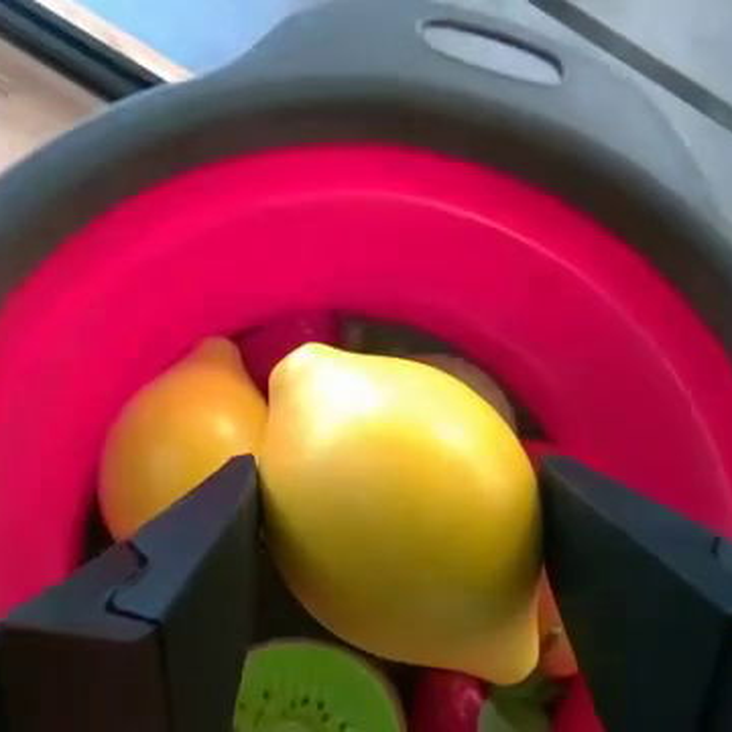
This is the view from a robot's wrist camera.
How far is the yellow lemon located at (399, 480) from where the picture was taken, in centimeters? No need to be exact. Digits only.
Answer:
9
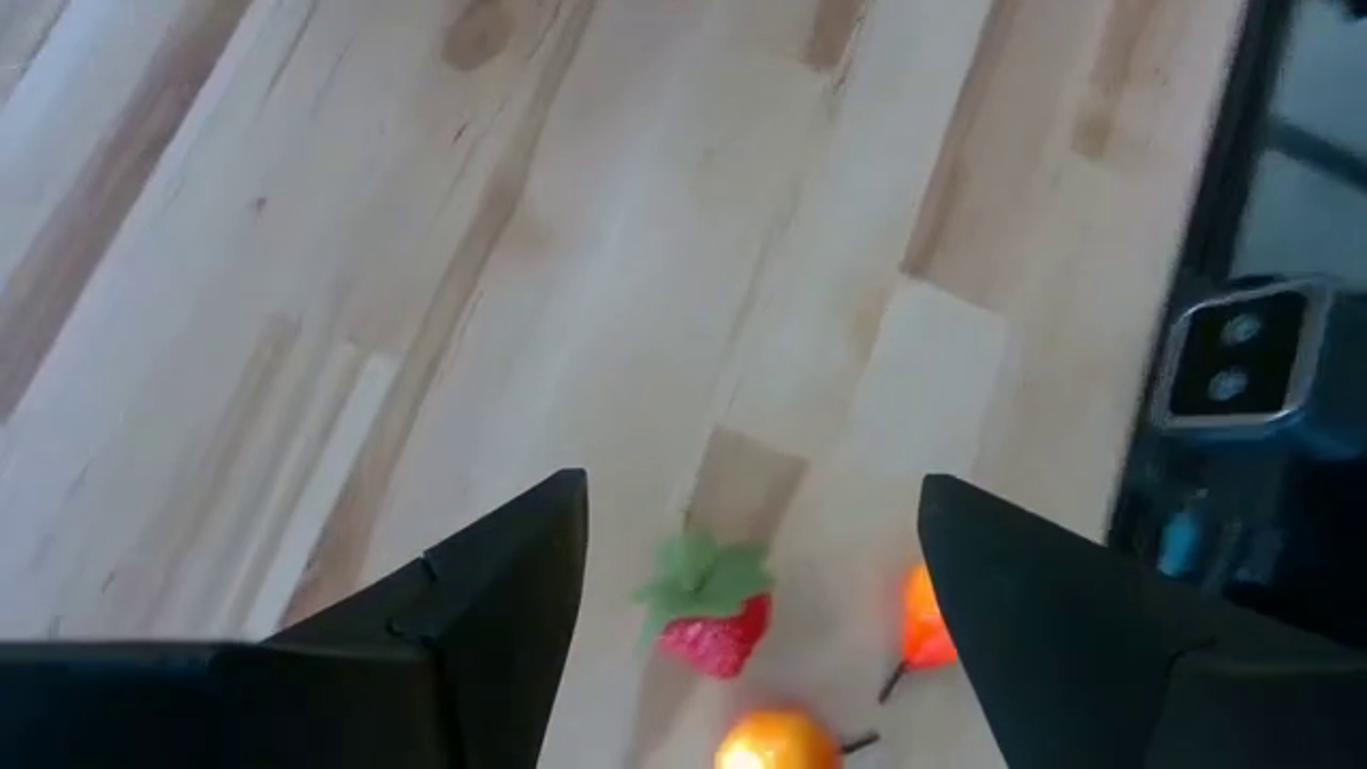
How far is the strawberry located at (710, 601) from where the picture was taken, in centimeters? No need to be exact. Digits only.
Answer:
18
